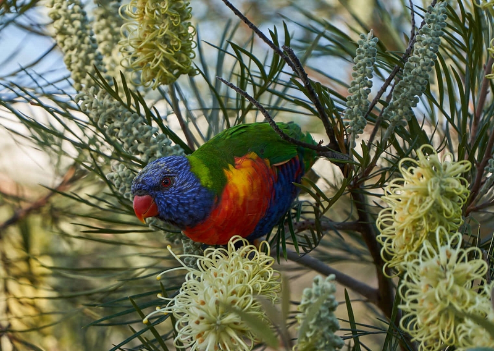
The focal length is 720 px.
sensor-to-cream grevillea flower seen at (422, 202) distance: 536 millimetres
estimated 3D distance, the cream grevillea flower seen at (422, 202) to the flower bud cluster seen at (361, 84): 154 millimetres
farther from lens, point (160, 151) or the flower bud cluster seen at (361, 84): point (160, 151)
